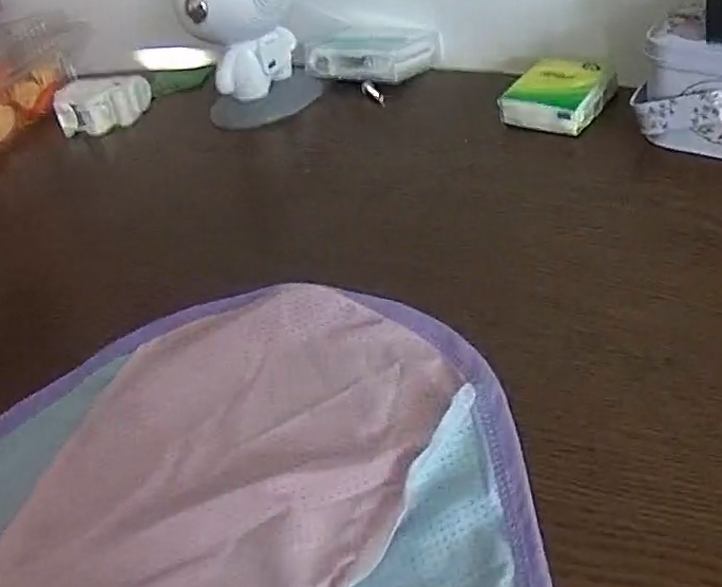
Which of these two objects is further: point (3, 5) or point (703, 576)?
point (3, 5)

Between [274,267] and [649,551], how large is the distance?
0.231 meters

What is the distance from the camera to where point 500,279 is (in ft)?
1.095

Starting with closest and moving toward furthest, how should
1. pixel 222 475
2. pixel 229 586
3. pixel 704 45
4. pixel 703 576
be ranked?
pixel 703 576 → pixel 229 586 → pixel 222 475 → pixel 704 45

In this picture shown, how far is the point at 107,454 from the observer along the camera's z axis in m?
0.312

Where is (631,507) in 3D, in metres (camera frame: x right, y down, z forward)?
(0.085, 0.067, 0.230)

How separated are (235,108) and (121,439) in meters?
0.285

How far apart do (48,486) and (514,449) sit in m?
0.193

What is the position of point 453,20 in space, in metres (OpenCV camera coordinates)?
(0.054, -0.185, 0.508)

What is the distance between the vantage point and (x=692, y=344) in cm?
27.7

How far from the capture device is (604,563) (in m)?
0.218

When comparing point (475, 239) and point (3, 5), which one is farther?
point (3, 5)

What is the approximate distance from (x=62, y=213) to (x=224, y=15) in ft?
0.543

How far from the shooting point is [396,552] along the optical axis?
23.8 centimetres

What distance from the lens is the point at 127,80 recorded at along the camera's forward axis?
23.78 inches

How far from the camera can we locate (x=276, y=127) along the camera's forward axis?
1.679 ft

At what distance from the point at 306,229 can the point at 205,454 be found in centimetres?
14.6

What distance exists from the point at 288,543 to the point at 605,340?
0.140 metres

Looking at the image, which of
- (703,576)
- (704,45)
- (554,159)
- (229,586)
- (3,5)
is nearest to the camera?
(703,576)

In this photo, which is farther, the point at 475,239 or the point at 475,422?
the point at 475,239

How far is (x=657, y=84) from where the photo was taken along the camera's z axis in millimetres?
370

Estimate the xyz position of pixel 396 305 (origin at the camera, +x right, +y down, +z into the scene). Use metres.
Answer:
(0.015, 0.005, 0.331)

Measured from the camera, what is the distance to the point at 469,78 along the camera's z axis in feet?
1.643
